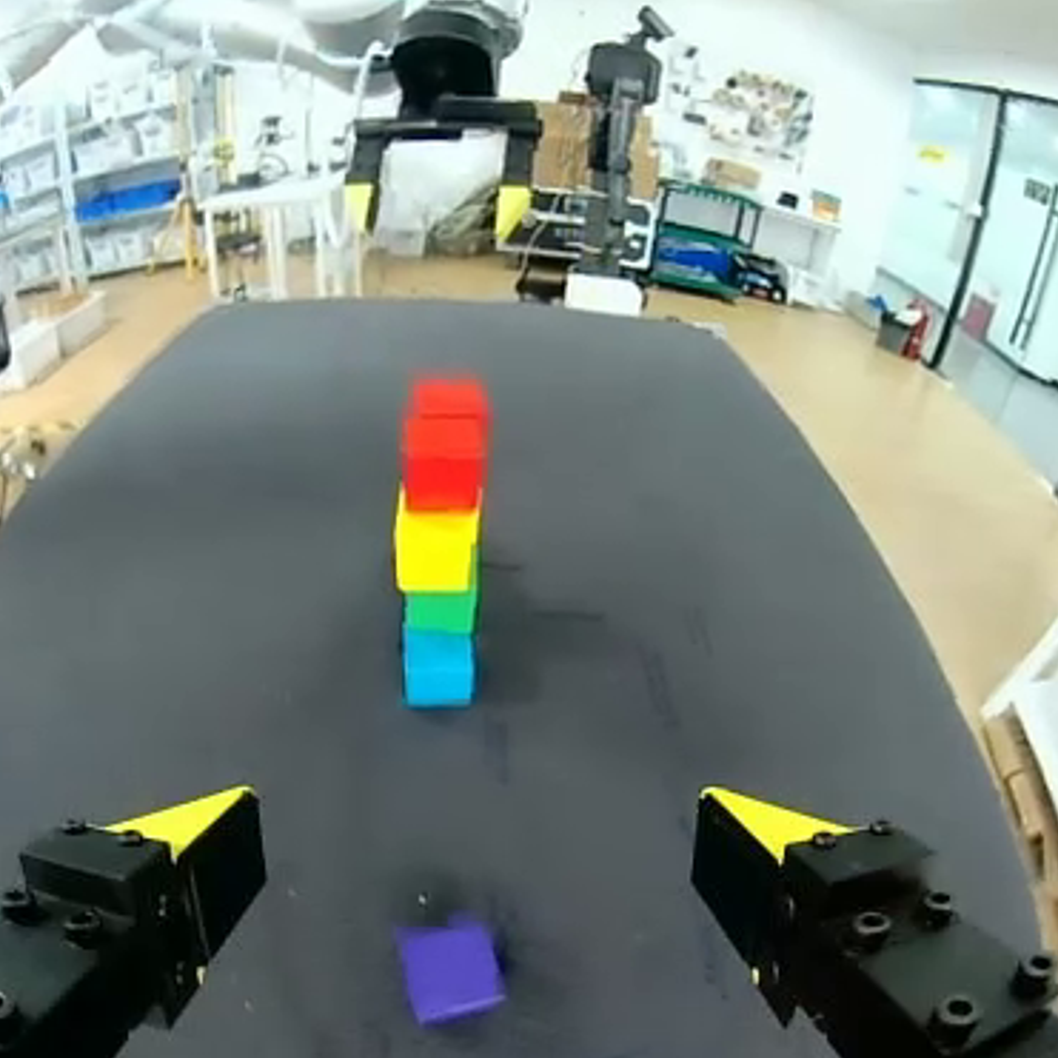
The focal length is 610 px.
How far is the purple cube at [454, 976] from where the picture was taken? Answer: The purple cube at [454, 976] sits about 16.7 cm away.
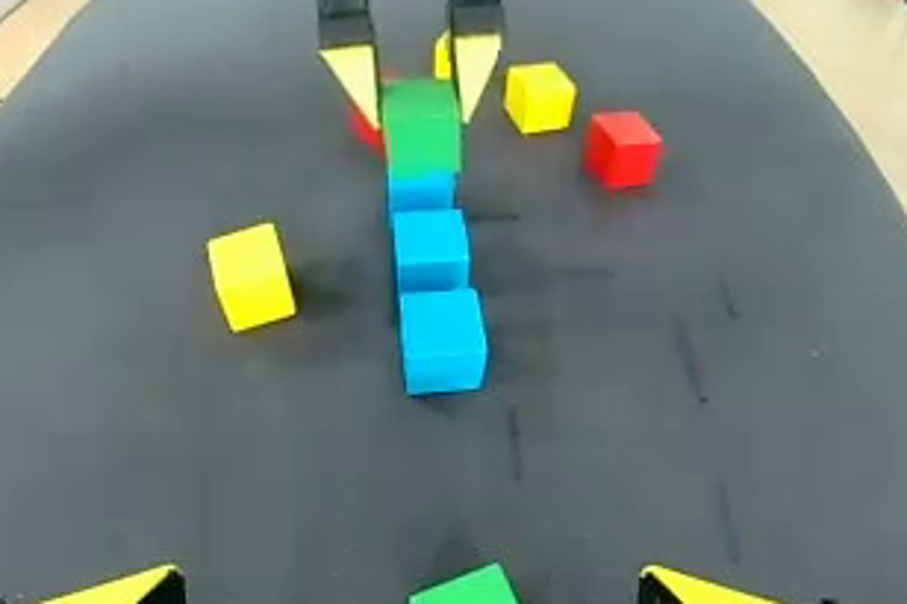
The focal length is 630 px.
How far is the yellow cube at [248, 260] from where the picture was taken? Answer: The yellow cube at [248, 260] sits about 24.9 cm away.
